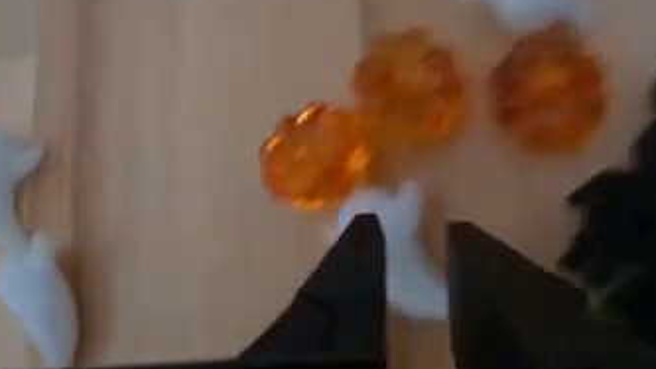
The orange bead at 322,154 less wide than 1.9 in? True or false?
True
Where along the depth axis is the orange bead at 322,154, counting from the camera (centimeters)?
13.1 cm
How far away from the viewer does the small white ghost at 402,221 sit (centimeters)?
12.8 cm
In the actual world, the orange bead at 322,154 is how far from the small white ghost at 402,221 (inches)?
0.8 in
